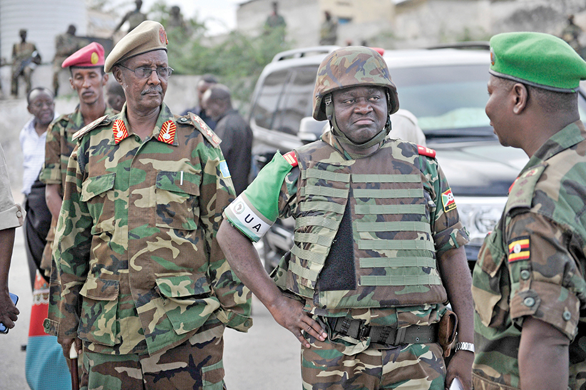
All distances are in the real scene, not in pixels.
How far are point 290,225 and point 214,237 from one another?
117 inches

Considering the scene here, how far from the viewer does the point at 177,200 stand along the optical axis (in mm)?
2756

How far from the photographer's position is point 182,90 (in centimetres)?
1583

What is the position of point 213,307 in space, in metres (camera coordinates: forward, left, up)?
(2.77, 0.37, -0.52)

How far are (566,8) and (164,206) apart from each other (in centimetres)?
2111

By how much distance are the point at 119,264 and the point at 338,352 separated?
3.66 ft

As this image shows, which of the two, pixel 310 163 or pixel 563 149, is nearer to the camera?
pixel 563 149

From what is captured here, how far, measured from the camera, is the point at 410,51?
5734mm

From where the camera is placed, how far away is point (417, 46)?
22391 millimetres

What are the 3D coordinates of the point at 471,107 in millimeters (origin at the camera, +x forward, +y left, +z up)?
(5039, -1515, 746)

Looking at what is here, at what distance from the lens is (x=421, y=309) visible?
7.46 ft

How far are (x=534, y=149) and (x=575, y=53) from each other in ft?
0.97

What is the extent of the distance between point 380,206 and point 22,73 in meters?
15.0

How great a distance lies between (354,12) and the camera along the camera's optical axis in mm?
30188

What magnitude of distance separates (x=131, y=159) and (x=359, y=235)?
1182 millimetres

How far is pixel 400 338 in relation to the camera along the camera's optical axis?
7.37 feet

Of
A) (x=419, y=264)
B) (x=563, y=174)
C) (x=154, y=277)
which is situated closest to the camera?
(x=563, y=174)

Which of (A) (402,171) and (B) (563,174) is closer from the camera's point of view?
(B) (563,174)

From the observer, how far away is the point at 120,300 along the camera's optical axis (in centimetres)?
272

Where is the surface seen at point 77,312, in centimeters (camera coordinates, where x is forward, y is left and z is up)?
(286, 104, -57)

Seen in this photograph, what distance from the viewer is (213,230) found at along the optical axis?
113 inches

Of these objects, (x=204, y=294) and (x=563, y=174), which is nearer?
(x=563, y=174)

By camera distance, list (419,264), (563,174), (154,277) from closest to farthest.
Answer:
1. (563,174)
2. (419,264)
3. (154,277)
